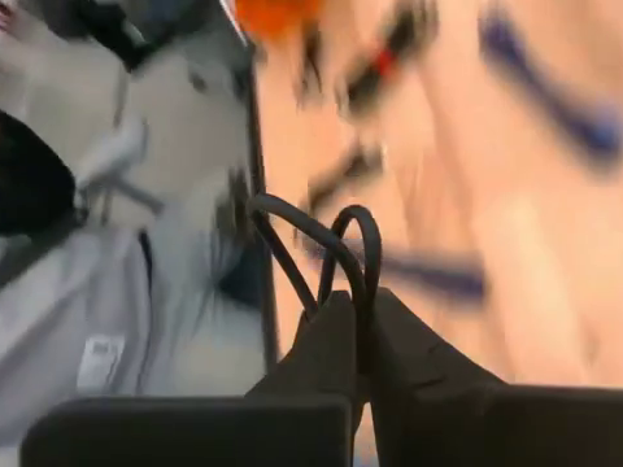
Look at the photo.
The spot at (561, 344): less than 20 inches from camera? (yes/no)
Yes
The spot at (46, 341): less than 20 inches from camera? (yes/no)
No
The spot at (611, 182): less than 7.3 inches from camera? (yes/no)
No
